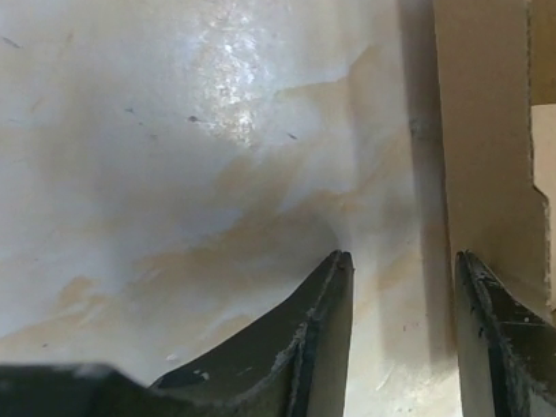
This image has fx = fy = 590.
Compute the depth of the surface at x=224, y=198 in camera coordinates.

The surface at x=224, y=198 sits about 13.3 centimetres away.

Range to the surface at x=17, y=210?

Looks like 11.6 centimetres.

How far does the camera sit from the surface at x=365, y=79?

It's roughly 13.9 centimetres from the lens.

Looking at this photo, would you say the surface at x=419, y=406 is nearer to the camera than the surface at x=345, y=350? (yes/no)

no

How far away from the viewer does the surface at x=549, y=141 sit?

17.6 centimetres or so.

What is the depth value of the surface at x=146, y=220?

It's roughly 12.7 centimetres from the lens.

